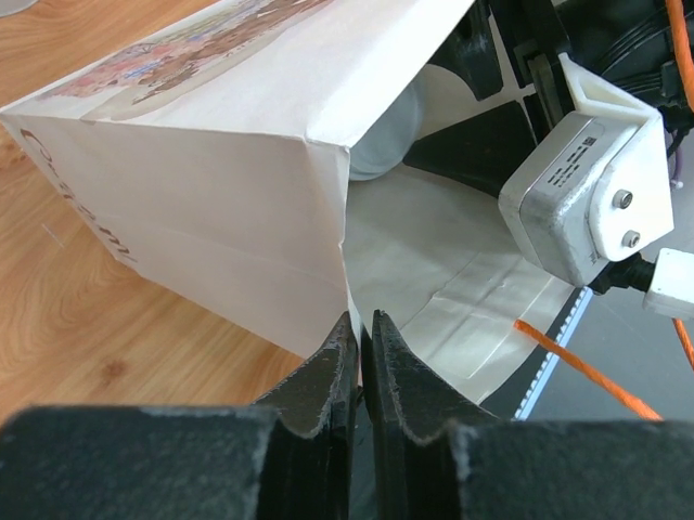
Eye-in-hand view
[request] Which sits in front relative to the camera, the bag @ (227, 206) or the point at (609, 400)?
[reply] The bag @ (227, 206)
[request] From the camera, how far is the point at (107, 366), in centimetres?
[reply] 32.3 cm
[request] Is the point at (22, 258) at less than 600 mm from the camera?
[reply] Yep
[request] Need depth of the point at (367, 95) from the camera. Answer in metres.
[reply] 0.111 m
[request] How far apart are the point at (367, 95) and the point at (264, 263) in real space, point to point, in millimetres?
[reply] 73 mm
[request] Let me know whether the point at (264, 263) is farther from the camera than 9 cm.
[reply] Yep
